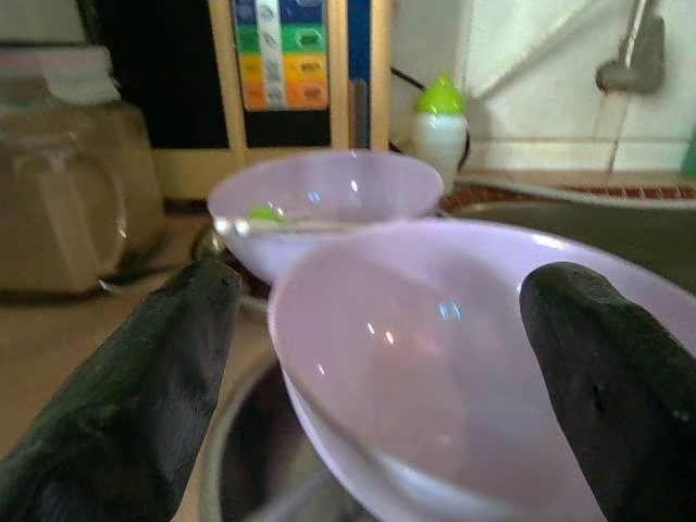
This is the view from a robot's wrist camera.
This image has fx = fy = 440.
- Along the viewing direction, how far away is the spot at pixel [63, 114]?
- 236 millimeters from the camera.
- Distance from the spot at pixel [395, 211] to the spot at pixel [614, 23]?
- 365 millimeters or so.
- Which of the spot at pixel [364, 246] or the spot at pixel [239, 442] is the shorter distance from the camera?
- The spot at pixel [239, 442], it seems.
